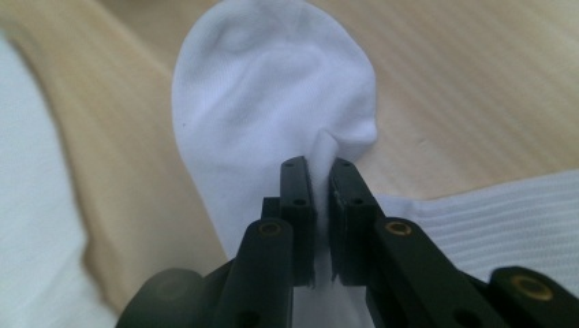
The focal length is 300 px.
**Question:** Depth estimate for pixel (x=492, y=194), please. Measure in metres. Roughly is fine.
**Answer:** The camera is 0.11 metres from pixel (x=492, y=194).

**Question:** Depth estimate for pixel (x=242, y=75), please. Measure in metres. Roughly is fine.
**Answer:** The camera is 0.11 metres from pixel (x=242, y=75).

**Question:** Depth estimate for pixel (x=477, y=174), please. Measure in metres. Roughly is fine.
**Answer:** The camera is 0.11 metres from pixel (x=477, y=174).

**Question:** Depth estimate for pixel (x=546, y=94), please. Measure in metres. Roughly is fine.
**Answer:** The camera is 0.11 metres from pixel (x=546, y=94).

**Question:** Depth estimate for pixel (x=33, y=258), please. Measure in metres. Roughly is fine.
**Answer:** The camera is 0.12 metres from pixel (x=33, y=258).

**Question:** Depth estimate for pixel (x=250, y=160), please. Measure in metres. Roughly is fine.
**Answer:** The camera is 0.10 metres from pixel (x=250, y=160).

